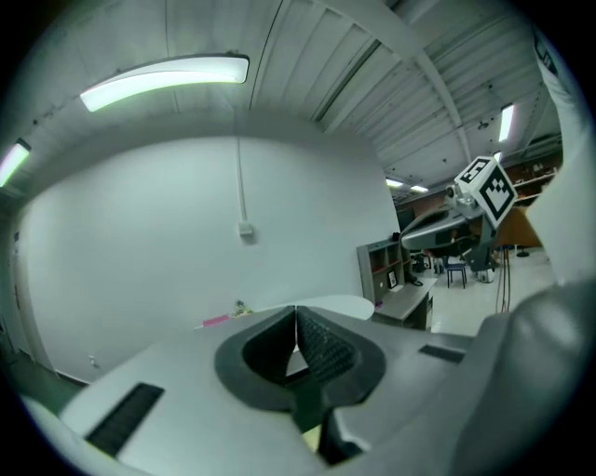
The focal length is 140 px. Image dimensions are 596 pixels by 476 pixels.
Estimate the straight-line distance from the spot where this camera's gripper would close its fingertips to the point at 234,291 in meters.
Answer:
0.885

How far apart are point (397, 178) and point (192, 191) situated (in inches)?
176.80

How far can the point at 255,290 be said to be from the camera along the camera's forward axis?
88.9 centimetres

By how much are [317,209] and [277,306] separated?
0.819m

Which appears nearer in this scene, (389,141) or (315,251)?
(315,251)

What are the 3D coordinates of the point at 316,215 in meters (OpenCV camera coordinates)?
(0.158, -0.187, 1.155)

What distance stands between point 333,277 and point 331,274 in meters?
0.039

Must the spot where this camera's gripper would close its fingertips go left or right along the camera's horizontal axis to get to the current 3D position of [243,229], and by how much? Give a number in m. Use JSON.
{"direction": "left", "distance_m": 0.360}

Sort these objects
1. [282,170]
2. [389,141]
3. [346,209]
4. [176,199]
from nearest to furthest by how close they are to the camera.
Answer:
[176,199] → [282,170] → [346,209] → [389,141]

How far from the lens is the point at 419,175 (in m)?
3.105

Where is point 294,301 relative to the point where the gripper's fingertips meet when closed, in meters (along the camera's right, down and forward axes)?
(-0.026, 0.414, 0.856)

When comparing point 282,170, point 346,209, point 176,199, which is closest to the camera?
point 176,199

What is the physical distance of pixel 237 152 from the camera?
3.146 ft

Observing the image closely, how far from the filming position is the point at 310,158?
122.4 cm

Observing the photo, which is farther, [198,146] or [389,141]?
[389,141]

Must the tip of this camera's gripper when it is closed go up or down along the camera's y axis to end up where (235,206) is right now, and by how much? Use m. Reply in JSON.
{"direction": "up", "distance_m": 0.266}

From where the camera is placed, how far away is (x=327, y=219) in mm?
1193

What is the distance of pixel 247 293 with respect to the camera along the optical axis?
86.4 centimetres

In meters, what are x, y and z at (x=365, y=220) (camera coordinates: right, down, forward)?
(0.720, -0.178, 1.392)

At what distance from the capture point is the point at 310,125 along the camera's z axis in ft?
4.278

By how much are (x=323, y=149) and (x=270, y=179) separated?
732 millimetres

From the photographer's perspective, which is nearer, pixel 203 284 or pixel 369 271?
pixel 203 284

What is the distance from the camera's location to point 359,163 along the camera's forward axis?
1519 mm

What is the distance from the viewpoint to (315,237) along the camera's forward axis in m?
1.121

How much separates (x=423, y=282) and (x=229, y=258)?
2.015m

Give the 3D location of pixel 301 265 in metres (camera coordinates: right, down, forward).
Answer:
(0.030, 0.210, 1.040)

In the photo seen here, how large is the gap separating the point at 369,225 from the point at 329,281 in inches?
30.05
